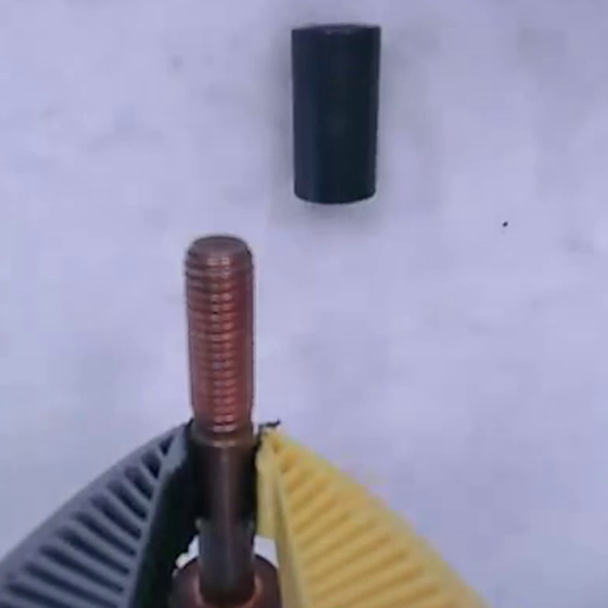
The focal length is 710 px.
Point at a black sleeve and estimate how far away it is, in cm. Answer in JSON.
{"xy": [333, 113], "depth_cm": 14.5}
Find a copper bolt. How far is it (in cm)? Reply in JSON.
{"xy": [219, 349], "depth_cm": 10.5}
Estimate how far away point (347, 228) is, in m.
0.172
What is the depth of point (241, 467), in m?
0.113
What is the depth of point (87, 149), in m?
0.159
